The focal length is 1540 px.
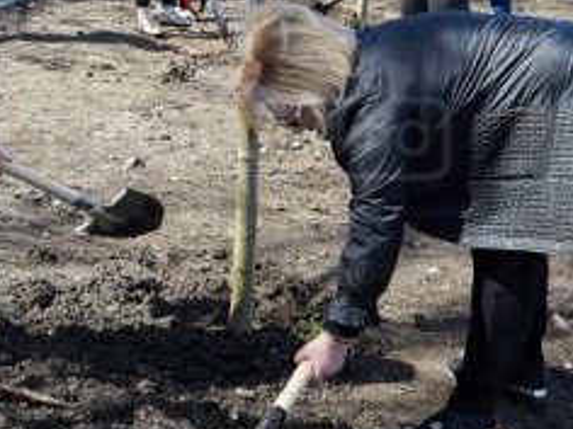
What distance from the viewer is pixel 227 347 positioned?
4.78m

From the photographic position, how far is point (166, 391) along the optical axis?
4361 millimetres

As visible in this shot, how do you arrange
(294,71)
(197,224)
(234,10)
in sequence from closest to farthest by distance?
(294,71) < (197,224) < (234,10)

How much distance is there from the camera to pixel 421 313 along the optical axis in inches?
209

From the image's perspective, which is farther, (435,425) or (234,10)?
(234,10)

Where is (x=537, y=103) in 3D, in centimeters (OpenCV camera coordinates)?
(61, -27, 381)

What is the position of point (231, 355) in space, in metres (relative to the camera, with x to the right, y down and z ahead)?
(-0.17, 0.43, 4.74)

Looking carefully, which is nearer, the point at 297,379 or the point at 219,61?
the point at 297,379

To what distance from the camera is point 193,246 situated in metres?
5.90

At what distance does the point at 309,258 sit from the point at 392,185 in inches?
87.2

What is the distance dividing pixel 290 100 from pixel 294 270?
2070mm

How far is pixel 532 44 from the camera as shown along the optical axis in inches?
152

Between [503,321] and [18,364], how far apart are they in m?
1.39

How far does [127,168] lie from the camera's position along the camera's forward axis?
22.9ft

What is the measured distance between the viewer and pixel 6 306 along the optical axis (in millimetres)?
5020

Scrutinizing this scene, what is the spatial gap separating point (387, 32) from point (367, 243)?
545mm

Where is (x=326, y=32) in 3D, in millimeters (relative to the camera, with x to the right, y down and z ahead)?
(96, -436, 3697)

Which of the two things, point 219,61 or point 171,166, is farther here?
point 219,61

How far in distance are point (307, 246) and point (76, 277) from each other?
3.32 feet

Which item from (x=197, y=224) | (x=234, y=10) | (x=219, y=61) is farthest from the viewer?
(x=234, y=10)

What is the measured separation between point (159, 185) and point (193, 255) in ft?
3.46

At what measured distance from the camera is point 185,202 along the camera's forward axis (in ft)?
21.3

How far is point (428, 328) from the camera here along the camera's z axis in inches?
203
